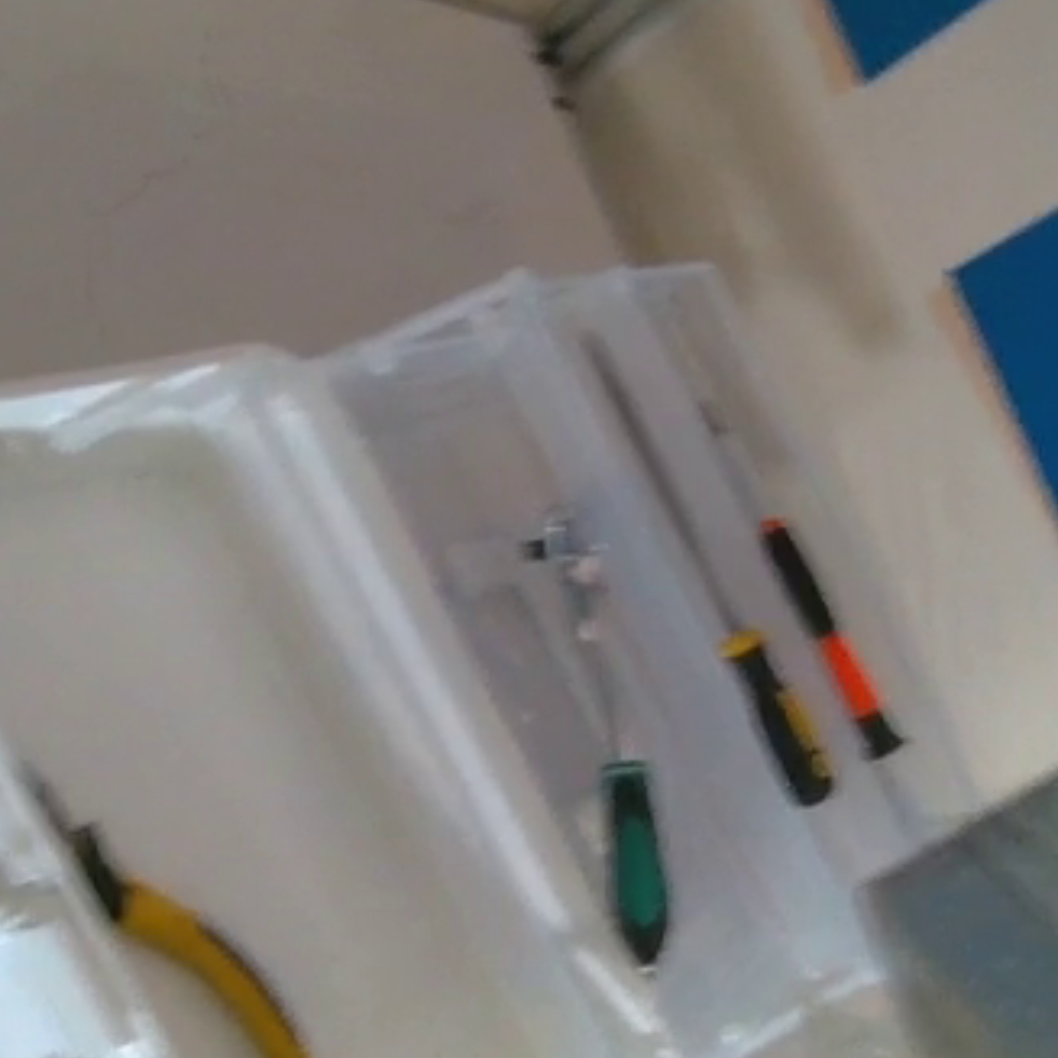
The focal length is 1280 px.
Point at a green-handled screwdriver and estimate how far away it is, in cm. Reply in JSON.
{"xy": [639, 901], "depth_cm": 37.7}
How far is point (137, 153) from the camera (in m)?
0.453
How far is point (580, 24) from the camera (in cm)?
73.6
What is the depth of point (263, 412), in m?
0.379
